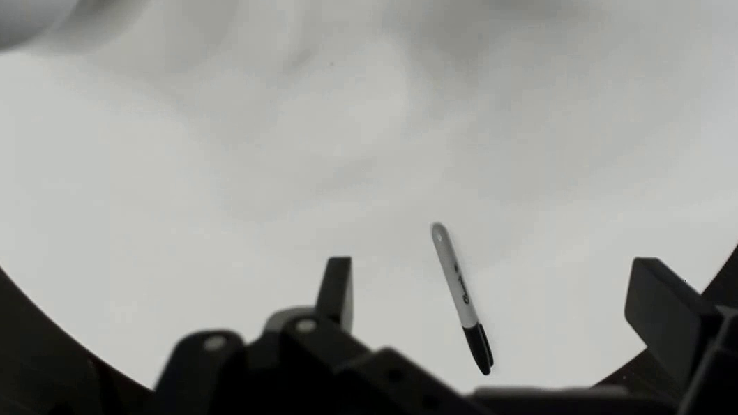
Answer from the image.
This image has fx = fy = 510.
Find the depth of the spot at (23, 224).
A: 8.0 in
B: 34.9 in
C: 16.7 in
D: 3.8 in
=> C
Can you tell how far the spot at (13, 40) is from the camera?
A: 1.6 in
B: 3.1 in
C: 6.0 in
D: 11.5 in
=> D
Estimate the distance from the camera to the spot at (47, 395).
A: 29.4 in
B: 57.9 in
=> B
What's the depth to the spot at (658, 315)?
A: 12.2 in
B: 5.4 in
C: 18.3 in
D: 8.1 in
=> B
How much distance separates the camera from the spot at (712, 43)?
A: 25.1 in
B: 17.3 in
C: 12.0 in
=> C
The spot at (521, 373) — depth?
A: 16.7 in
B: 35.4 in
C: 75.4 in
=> A
